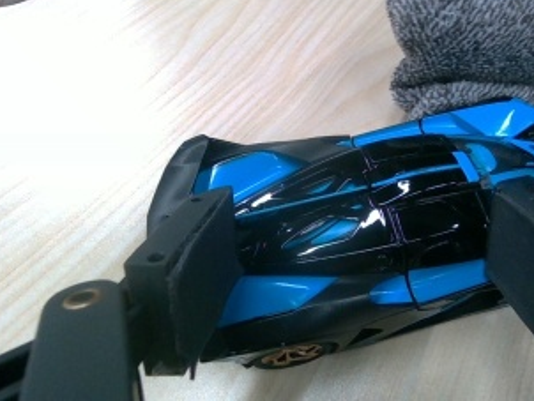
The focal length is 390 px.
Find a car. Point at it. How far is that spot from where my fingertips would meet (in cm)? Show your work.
Where the fingertips would meet: pixel (358, 214), depth: about 11.4 cm
Car: pixel (359, 211), depth: about 9.9 cm
Forward = object depth - fingertip depth = 9.9 - 11.4 = -1.5 cm
Right of the fingertips: about -0.1 cm
Down from the fingertips: about -0.2 cm
Total distance = sqrt(forward^2 + right^2 + down^2) = sqrt((-1.5)^2 + (-0.1)^2 + (-0.2)^2) = 1.5 cm
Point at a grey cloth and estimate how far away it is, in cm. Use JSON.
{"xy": [492, 32], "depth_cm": 13.5}
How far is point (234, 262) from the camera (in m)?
0.09
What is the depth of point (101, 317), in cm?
5.7
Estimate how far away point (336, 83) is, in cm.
18.8
